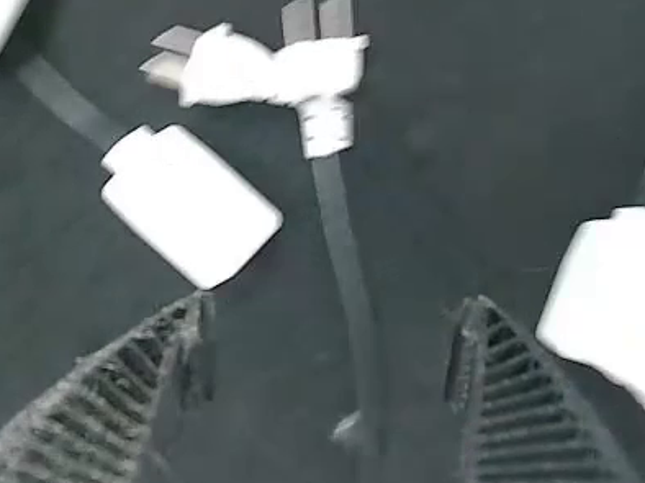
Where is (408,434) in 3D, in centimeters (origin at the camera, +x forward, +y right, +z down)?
(28.3, 3.2, 7.2)

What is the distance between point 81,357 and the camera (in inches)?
10.15

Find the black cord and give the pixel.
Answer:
(346, 270)

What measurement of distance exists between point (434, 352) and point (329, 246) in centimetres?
5.6

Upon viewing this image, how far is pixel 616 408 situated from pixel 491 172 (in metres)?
0.103

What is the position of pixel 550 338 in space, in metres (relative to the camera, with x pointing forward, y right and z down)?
(0.278, 0.082, 0.035)

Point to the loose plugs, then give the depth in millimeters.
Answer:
[257, 67], 250 millimeters

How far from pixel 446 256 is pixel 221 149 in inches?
3.54

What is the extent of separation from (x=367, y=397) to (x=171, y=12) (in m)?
0.154

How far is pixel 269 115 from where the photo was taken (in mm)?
257

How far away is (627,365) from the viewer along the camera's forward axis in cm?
26.2

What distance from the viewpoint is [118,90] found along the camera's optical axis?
248mm

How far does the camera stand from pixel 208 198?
0.785ft

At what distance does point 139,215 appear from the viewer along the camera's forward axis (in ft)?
0.793

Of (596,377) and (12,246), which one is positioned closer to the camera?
(12,246)

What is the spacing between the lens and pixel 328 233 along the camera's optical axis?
26.7 cm

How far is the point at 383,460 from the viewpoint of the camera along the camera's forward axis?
11.16 inches

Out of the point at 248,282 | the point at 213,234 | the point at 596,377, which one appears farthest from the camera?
the point at 596,377

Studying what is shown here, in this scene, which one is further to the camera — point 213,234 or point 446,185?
point 446,185
